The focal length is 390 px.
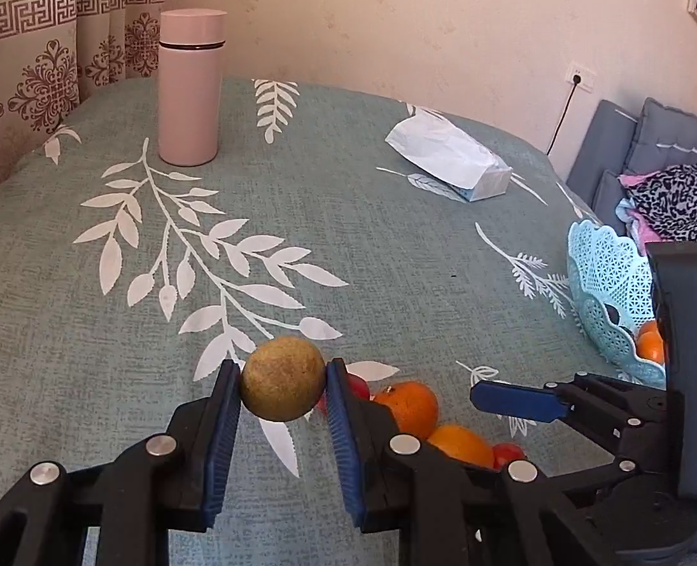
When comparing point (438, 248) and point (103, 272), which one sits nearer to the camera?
point (103, 272)

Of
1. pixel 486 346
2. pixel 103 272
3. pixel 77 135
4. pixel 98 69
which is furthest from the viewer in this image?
pixel 98 69

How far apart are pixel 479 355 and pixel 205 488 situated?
9.99 inches

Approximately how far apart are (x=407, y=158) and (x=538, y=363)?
0.902ft

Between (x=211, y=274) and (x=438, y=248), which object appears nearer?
(x=211, y=274)

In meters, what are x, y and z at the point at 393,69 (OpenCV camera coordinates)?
(0.171, -0.696, 1.155)

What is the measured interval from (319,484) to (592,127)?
1843 mm

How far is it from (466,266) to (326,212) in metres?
0.14

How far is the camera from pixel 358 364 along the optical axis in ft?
0.82

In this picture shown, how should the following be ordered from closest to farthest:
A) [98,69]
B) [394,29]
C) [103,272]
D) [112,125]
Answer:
[103,272]
[112,125]
[98,69]
[394,29]

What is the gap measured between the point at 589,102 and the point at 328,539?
1847 millimetres

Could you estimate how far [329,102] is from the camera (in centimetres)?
52.1

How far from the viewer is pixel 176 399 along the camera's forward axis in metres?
0.19

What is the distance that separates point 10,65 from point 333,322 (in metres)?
0.49

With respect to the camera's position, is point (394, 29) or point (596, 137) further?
point (596, 137)

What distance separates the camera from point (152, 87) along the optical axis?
1.501 ft

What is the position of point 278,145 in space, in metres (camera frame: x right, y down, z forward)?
(-0.078, -0.161, 0.432)

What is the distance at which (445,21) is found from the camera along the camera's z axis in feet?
3.49

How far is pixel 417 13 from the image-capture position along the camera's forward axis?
103.1 cm

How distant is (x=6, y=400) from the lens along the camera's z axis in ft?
0.47

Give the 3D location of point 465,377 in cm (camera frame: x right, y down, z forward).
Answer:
(8.5, 6.6, 26.5)

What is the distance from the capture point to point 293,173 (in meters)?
0.39

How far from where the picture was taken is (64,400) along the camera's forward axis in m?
0.17
